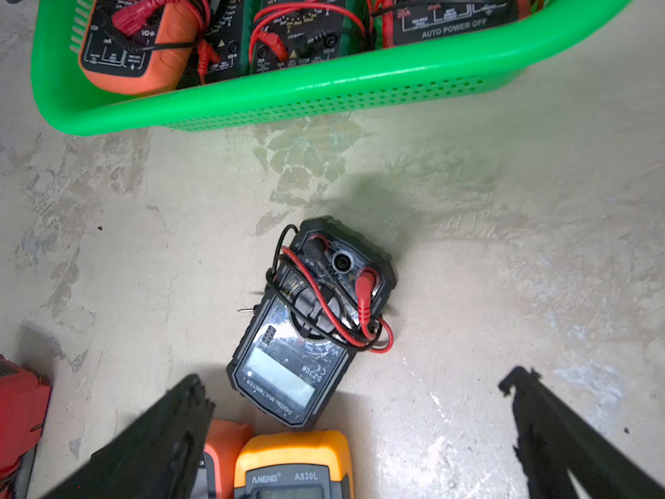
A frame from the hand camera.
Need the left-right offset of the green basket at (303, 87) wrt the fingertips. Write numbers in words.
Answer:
Three centimetres left
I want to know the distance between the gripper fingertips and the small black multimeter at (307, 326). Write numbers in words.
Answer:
Ten centimetres
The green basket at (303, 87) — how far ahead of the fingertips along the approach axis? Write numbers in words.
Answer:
Ten centimetres
